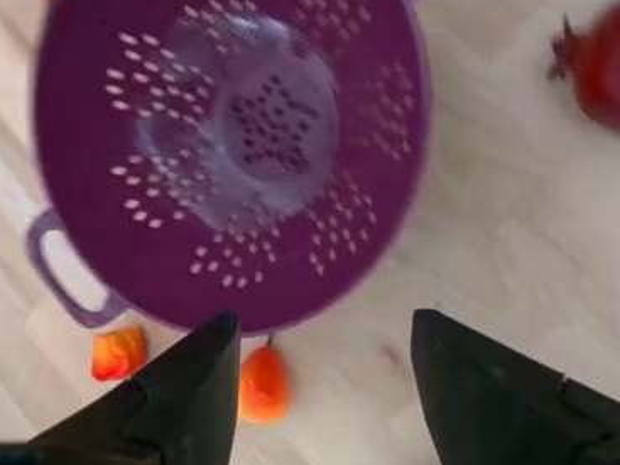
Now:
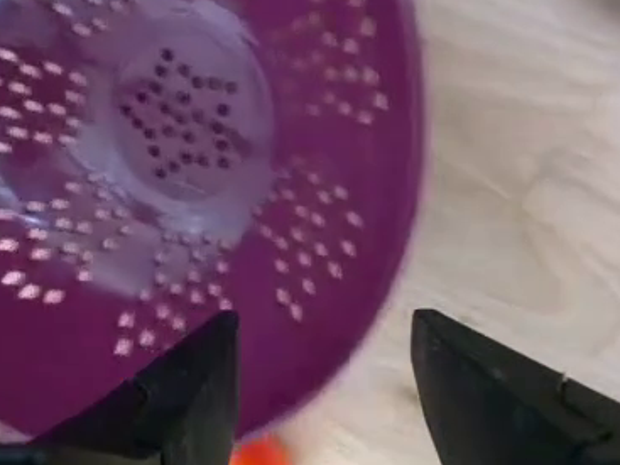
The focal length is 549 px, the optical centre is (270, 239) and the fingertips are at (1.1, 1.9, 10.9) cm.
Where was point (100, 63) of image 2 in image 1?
[228, 75]
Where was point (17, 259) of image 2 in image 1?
[138, 192]
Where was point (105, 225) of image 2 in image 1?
[200, 184]
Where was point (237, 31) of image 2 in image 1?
[327, 78]
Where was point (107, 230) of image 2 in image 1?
[200, 188]
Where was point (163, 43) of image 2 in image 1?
[274, 72]
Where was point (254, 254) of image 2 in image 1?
[299, 228]
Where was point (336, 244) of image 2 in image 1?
[357, 231]
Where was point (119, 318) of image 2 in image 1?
[197, 249]
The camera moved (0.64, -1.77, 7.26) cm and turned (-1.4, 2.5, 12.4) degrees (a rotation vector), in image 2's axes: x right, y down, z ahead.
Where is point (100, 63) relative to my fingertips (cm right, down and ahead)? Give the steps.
Same point in image 1: (228, 75)
Lens distortion: small
With the camera's turn undone = (228, 75) rotated by (1.4, -2.5, -12.4) degrees = (167, 75)
Shift in x = 167 - 100 = 67 px
Pixels from centre = 167 - 270 = -103 px
Depth = (focal length * move right - pixels from centre * move ahead) / shift = (549 * 0.64 - (-103) * 7.26) / 67 = (351.36 - (-747.78)) / 67 = 1099.14 / 67 = 16.4 cm
Right of the camera = (x - centre x) * depth / focal length = (100 - 270) * 16.4 / 549 = -5.1 cm
Down from the camera = (y - centre y) * depth / focal length = (63 - 239) * 16.4 / 549 = -5.3 cm
Offset = (right, down, depth) - fingertips = (-5.1, -5.3, 16.4) - (1.1, 1.9, 10.9) = (-6.2, -7.2, 5.5) cm
Would the fingertips close on that exact spot? no
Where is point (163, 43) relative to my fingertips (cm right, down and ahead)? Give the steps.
Same point in image 1: (274, 72)
Lens distortion: small
With the camera's turn undone = (274, 72) rotated by (1.4, -2.5, -12.4) degrees = (212, 63)
Shift in x = 212 - 163 = 49 px
Pixels from centre = 212 - 270 = -58 px
Depth = (focal length * move right - pixels from centre * move ahead) / shift = (549 * 0.64 - (-58) * 7.26) / 49 = (351.36 - (-421.08)) / 49 = 772.44 / 49 = 15.8 cm
Right of the camera = (x - centre x) * depth / focal length = (163 - 270) * 15.8 / 549 = -3.1 cm
Down from the camera = (y - centre y) * depth / focal length = (43 - 239) * 15.8 / 549 = -5.6 cm
Offset = (right, down, depth) - fingertips = (-3.1, -5.6, 15.8) - (1.1, 1.9, 10.9) = (-4.2, -7.5, 4.9) cm
Would the fingertips close on that exact spot? no
